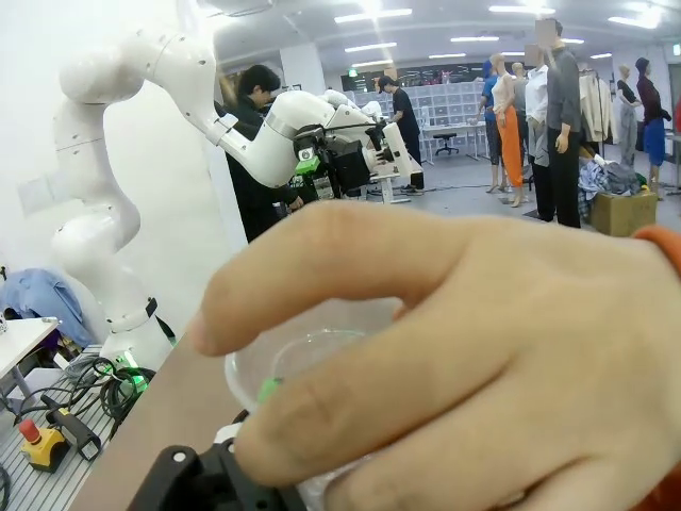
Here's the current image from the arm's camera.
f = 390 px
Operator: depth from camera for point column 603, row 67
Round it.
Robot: 4.7 m.
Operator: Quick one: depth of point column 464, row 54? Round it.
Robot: 4.8 m.
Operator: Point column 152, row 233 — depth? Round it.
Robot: 1.9 m.
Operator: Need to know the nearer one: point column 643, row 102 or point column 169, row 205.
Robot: Point column 169, row 205.
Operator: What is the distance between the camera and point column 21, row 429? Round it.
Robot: 0.5 m.
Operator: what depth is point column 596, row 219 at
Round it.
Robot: 2.8 m.
